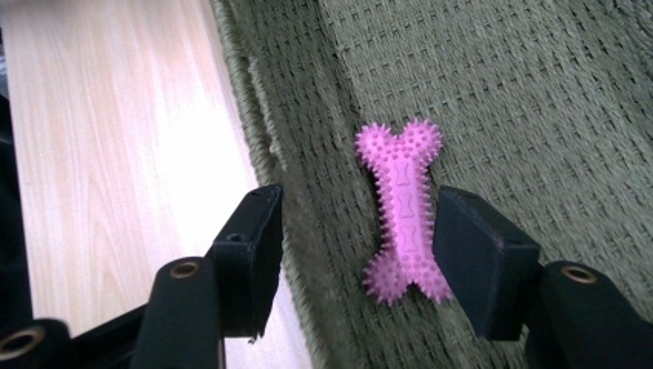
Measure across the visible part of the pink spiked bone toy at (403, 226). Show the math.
True size: about 9.5 cm
Edge pixels: (397, 135), (407, 286)
Size in the image = sqrt((407 - 397)^2 + (286 - 135)^2) = 151 px
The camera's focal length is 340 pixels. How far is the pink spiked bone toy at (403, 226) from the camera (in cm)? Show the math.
Depth = focal length * true size / size in the image = 340 * 9.5 / 151 = 21.4 cm
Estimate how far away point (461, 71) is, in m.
0.25
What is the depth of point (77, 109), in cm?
30.5
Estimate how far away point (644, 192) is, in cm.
21.6
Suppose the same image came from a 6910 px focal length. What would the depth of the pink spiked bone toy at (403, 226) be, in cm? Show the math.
Depth = focal length * true size / size in the image = 6910 * 9.5 / 151 = 434.7 cm
